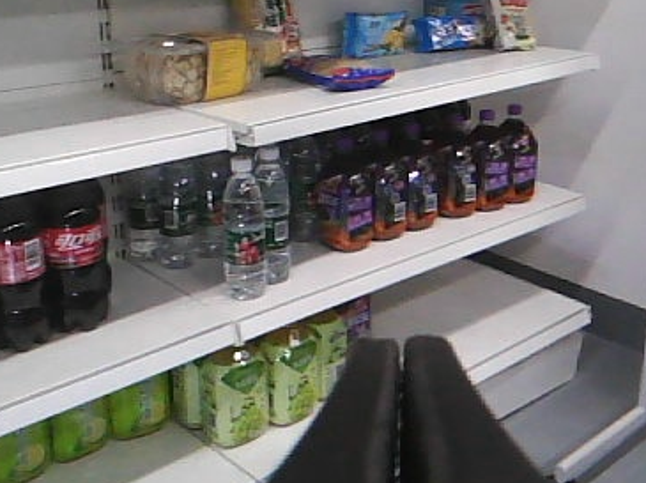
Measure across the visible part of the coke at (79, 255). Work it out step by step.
Physical span ≈ 7.9 cm
Opposite edges: (45, 256), (105, 255)
Span in the image = sqrt((105 - 45)^2 + (256 - 255)^2) = 60 px
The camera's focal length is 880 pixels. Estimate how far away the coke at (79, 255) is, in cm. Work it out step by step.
Depth = focal length * physical span / span in the image = 880 * 7.9 / 60 = 115.9 cm
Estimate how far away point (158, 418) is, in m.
1.43
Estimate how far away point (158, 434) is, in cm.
143.3
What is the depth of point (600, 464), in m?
1.63
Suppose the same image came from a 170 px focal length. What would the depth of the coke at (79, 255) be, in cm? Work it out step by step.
Depth = focal length * physical span / span in the image = 170 * 7.9 / 60 = 22.4 cm
